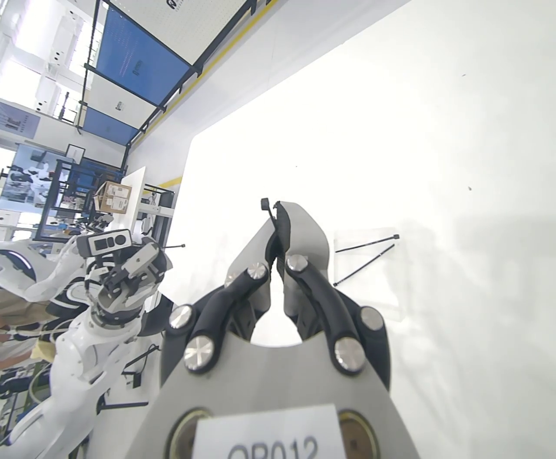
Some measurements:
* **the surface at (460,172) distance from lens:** 0.214 m
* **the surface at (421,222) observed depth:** 0.229 m
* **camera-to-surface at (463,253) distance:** 0.200 m
